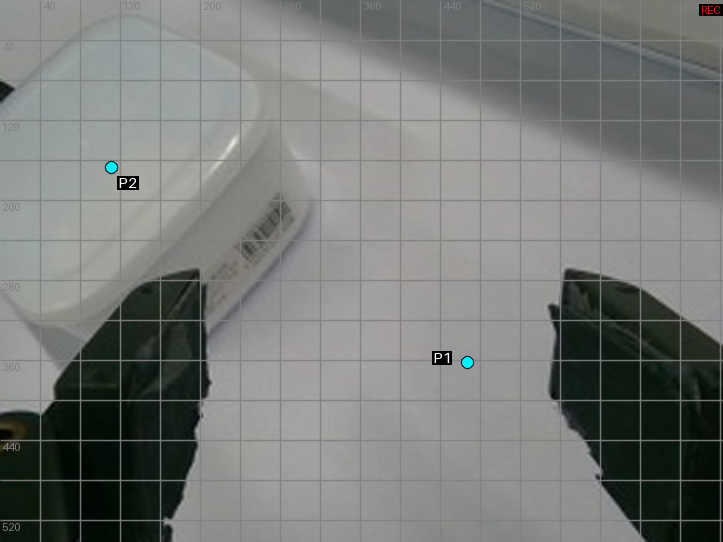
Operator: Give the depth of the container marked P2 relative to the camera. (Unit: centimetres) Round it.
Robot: Depth: 21 cm.
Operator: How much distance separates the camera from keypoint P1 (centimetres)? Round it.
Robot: I'd estimate 21 cm.
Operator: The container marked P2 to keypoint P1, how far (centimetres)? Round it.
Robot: Roughly 14 cm.
